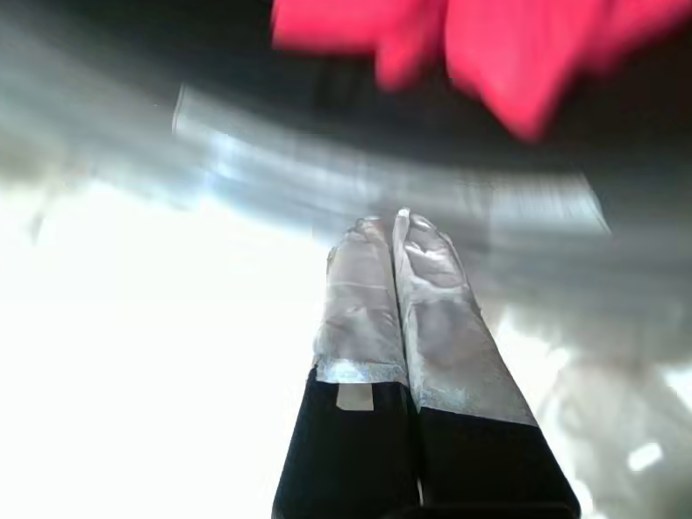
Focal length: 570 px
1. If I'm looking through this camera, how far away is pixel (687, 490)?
21.7 in.
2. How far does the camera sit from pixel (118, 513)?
23.9 in.
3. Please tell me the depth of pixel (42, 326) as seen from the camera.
26.1 in.
